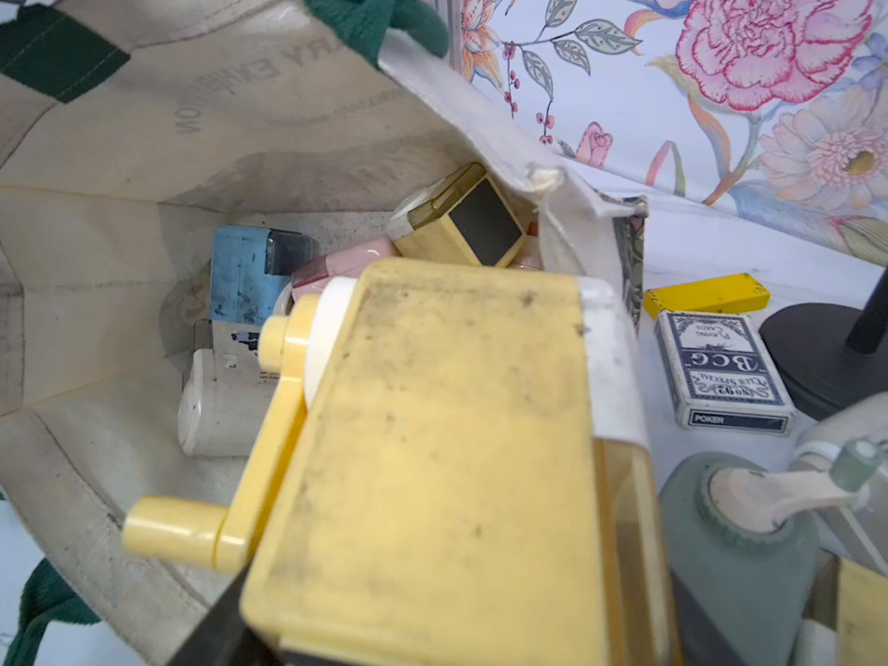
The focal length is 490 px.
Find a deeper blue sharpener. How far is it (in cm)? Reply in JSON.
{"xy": [258, 257], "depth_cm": 34.9}
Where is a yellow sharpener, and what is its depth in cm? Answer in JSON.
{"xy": [439, 520], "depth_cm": 7.4}
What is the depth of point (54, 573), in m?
0.22
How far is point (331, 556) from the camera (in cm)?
7.2
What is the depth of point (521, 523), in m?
0.07
